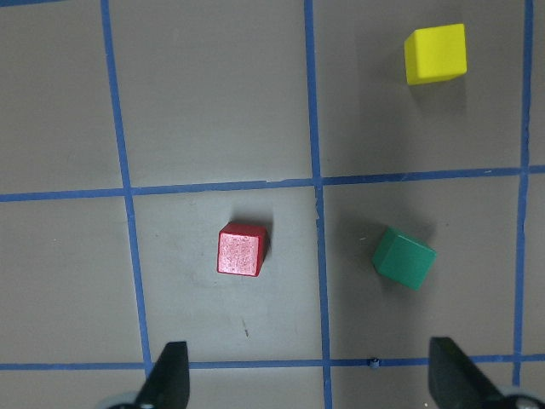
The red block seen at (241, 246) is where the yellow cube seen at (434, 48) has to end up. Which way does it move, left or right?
Left
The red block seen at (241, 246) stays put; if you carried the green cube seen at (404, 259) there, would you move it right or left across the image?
Left
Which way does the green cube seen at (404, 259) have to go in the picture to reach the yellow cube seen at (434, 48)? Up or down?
Up
